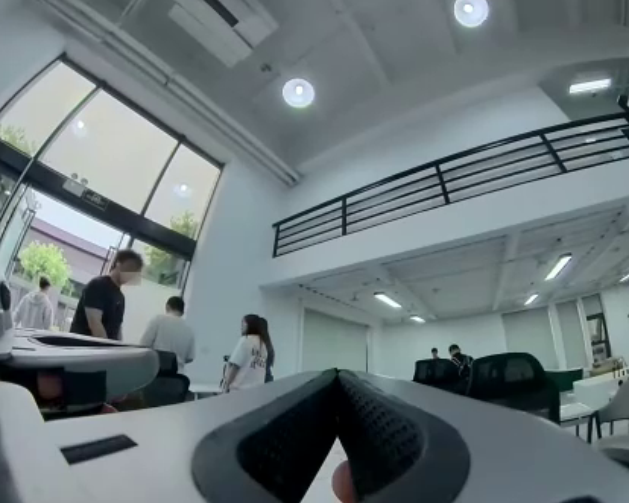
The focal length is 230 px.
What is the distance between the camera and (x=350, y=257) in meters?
2.837

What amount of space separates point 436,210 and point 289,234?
2.523 metres

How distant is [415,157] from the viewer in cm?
307.7

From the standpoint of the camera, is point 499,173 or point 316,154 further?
point 316,154

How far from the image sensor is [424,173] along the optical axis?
281.7 centimetres

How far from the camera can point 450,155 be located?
101.40 inches

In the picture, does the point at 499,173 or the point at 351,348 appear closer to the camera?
the point at 499,173

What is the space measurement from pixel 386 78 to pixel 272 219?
3.437 m

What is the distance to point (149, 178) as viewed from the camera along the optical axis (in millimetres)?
3024

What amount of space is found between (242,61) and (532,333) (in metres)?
8.882

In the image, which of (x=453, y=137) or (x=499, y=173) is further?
(x=453, y=137)

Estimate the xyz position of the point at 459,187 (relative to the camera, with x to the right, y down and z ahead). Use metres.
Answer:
(1.722, -0.789, 2.380)

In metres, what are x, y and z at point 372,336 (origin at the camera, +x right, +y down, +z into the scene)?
(1.657, 2.459, 6.178)

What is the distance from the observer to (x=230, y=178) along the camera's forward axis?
151.23 inches

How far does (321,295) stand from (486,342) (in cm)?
450.9

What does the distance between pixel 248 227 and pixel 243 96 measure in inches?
106.92

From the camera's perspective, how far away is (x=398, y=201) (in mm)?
2933

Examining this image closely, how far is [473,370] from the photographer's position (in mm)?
692

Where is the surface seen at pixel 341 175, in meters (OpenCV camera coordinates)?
(0.456, -1.355, 3.951)

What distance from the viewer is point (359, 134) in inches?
146.82

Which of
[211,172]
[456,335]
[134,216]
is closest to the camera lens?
[134,216]

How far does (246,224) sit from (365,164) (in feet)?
7.377

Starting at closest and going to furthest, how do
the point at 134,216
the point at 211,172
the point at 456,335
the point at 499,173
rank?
1. the point at 499,173
2. the point at 134,216
3. the point at 211,172
4. the point at 456,335
